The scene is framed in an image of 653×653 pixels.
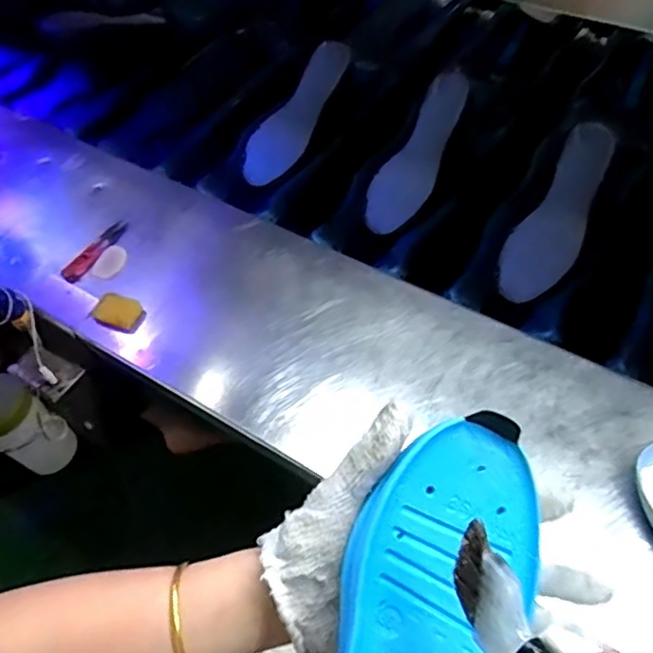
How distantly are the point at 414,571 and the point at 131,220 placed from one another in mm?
614

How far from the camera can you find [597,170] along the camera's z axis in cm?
71.4

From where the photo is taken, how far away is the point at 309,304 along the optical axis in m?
0.679

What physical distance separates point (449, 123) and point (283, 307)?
0.347 m

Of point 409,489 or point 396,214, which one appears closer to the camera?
point 409,489

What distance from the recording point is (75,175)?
859 millimetres

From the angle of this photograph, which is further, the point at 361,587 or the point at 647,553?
the point at 647,553

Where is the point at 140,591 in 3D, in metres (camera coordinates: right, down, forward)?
(-0.105, 0.150, 0.348)

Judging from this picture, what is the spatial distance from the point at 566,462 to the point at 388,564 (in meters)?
0.305

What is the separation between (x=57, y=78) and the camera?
1.060m

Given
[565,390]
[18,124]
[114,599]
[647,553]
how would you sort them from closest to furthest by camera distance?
1. [114,599]
2. [647,553]
3. [565,390]
4. [18,124]

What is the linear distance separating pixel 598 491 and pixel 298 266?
385mm

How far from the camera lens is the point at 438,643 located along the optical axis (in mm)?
303

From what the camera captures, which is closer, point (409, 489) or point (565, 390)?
point (409, 489)

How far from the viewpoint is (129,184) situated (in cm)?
81.5

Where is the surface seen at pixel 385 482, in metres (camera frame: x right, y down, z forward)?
(0.031, 0.080, 0.316)

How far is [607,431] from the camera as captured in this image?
22.16 inches

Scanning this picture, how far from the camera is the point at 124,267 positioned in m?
0.775

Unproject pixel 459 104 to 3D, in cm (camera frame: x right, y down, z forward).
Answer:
(17.5, -29.1, 80.6)

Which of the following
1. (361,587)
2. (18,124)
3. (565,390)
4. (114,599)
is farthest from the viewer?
(18,124)

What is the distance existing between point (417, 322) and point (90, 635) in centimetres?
42.1

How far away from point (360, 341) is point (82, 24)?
74.5 cm

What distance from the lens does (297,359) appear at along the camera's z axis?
0.637 m
